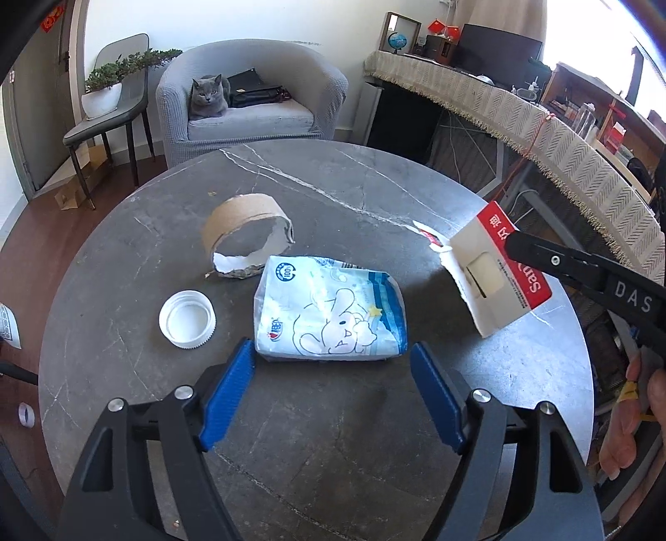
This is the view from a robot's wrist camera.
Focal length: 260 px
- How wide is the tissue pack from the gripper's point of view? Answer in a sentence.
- It's about 0.077m across.
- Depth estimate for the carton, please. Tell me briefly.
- Roughly 0.141m.
